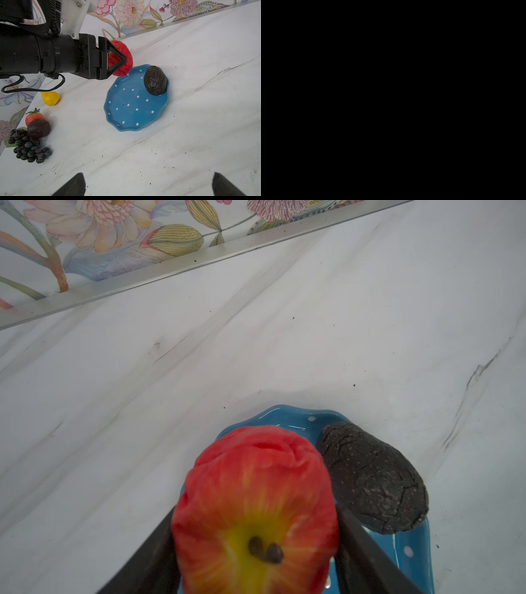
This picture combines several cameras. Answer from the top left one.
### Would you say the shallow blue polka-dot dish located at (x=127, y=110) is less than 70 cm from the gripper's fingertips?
yes

